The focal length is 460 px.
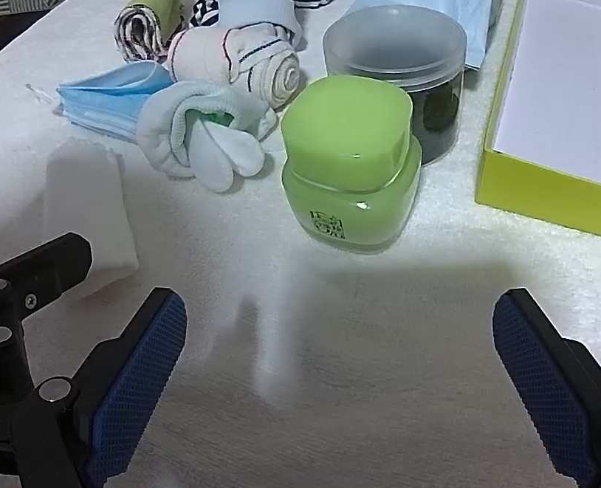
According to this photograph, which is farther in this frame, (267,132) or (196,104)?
(267,132)

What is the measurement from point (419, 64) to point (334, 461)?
0.543 feet

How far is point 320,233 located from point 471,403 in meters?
0.094

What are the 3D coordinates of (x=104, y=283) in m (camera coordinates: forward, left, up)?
(0.198, 0.091, -0.021)

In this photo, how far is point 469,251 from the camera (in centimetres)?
18.9

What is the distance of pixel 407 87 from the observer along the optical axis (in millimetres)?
181

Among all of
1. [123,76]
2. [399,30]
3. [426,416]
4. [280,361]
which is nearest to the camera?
[426,416]

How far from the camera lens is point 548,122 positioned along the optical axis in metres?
0.225

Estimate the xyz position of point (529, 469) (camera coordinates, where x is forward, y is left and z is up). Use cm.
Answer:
(13.1, -7.7, -8.3)

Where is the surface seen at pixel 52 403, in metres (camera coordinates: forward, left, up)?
(0.072, 0.046, -0.031)

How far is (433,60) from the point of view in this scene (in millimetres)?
183

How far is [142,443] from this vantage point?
159 mm

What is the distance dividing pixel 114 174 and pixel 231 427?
15.3cm

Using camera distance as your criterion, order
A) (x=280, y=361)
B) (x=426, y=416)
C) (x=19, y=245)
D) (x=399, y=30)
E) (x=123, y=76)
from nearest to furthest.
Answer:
(x=426, y=416) < (x=280, y=361) < (x=399, y=30) < (x=19, y=245) < (x=123, y=76)

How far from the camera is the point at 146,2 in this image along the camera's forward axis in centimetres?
28.5

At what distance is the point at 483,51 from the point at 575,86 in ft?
0.259

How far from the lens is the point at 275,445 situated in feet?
0.507

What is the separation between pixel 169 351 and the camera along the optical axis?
4.13 inches

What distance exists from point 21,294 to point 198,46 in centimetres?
18.6

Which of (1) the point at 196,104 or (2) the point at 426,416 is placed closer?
(2) the point at 426,416

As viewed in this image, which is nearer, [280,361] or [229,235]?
[280,361]

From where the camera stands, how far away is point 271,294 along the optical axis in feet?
0.631
